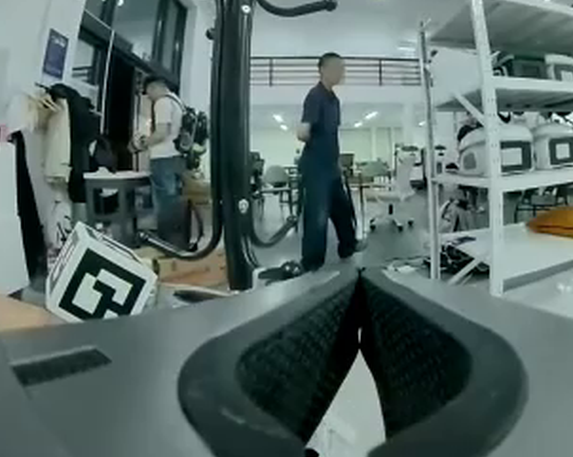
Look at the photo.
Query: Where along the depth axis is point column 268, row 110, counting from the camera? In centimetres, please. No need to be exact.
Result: Close to 460 cm.
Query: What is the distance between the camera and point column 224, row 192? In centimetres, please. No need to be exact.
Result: The depth is 36 cm.
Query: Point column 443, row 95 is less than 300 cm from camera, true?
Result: yes
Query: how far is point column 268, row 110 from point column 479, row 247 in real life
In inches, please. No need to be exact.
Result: About 163 in apart.
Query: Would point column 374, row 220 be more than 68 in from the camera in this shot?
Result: yes
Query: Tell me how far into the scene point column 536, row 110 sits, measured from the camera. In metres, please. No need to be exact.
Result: The depth is 1.34 m.
